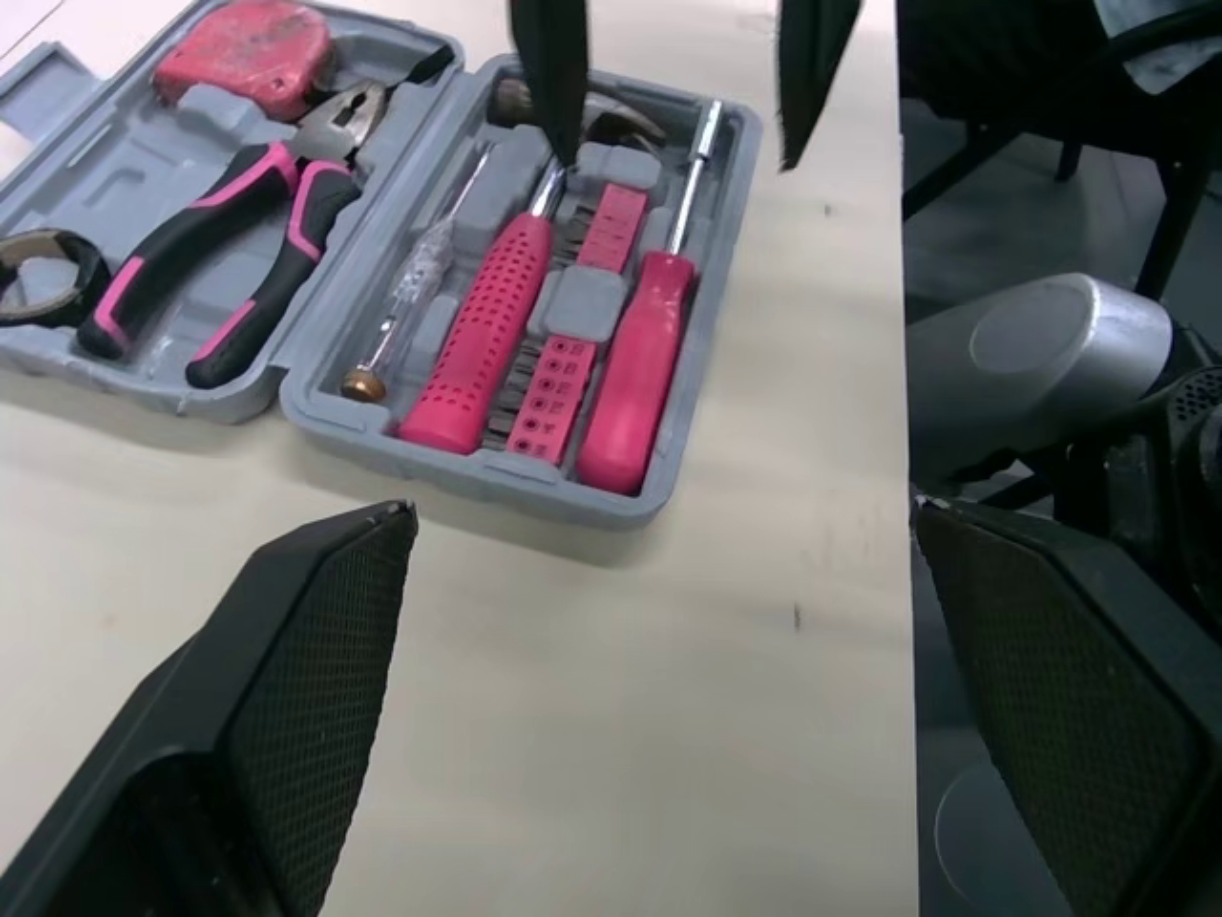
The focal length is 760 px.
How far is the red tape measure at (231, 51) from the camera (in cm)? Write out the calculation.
True span ~ 5.8 cm
Edges: (177, 43), (324, 67)
Apparent span = sqrt((324 - 177)**2 + (67 - 43)**2) = 149 px
Depth = focal length * true span / apparent span = 760 * 5.8 / 149 = 29.6 cm
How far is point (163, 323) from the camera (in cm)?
24.0
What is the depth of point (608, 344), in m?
0.245
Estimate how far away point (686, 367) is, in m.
0.238
